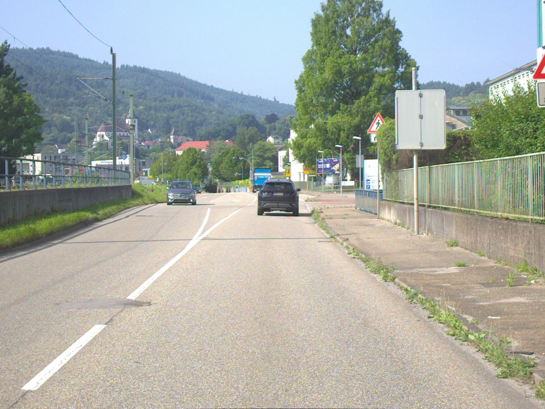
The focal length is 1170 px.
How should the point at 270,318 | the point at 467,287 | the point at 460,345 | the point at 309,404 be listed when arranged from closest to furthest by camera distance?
the point at 309,404 → the point at 460,345 → the point at 270,318 → the point at 467,287

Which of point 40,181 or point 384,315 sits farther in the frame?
point 40,181

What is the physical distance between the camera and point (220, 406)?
8.14m

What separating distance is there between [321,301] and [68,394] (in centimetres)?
713

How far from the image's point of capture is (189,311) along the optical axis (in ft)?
46.1

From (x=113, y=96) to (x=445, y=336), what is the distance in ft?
227

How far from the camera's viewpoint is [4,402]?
816cm

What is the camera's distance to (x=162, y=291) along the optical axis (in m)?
16.4

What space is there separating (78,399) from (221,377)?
4.77 feet

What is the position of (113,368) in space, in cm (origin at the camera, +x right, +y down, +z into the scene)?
(-132, 135, 970)

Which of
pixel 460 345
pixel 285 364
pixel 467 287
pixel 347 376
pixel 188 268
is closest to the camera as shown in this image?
pixel 347 376

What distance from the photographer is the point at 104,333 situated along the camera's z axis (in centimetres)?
1195

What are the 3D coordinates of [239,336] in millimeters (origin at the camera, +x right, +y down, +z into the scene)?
(-326, 1316, 11734)

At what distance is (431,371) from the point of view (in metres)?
9.74

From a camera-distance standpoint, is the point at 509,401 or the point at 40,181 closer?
the point at 509,401

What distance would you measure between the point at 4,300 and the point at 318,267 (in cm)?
761

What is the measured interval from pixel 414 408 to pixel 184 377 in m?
2.04

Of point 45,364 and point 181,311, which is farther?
point 181,311

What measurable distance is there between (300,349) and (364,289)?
6183mm

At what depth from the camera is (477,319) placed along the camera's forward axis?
12652 millimetres

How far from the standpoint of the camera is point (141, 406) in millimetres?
8064

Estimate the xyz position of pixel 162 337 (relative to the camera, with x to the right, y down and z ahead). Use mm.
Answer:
(-1115, 1338, 11821)

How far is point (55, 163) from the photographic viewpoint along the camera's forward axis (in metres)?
41.5
